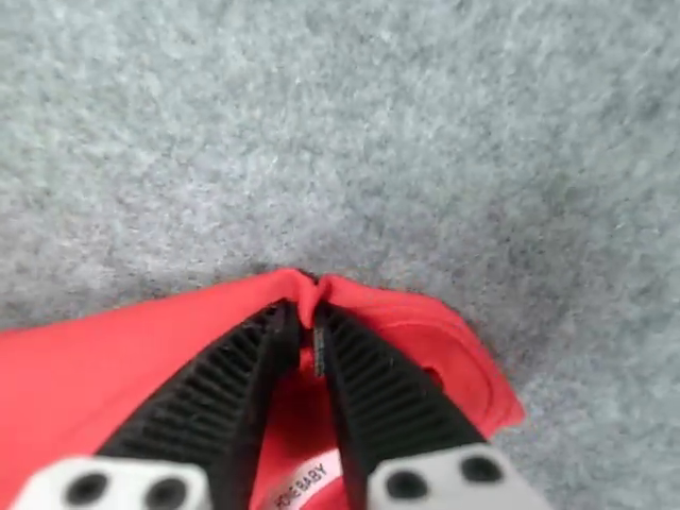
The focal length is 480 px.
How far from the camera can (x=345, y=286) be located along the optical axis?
0.138 meters

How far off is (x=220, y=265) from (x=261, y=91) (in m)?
0.050

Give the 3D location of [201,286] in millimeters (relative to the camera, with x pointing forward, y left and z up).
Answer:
(142, 39, -11)

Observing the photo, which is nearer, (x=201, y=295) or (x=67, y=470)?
(x=67, y=470)

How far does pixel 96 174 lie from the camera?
0.418ft

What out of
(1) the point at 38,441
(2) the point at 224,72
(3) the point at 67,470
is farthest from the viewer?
(1) the point at 38,441

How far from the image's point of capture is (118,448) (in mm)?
84

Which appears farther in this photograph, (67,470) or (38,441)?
(38,441)

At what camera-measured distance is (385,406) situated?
0.095 m

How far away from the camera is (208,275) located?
140 mm

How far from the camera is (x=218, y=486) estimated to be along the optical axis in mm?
78

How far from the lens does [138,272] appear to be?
0.140 m

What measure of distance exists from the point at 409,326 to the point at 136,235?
0.267ft

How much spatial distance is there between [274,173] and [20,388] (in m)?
0.105

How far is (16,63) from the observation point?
11.5 cm

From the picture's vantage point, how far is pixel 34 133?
12.3 centimetres

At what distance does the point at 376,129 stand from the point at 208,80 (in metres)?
0.042

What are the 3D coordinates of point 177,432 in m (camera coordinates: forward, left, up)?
(0.087, 0.028, -0.033)

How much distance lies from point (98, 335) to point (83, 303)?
11 mm

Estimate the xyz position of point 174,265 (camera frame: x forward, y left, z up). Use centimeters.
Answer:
(13.9, 4.6, -0.4)

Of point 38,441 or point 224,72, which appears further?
point 38,441

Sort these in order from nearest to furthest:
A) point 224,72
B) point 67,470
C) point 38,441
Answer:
point 67,470 < point 224,72 < point 38,441

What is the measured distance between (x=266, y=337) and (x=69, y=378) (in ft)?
0.233
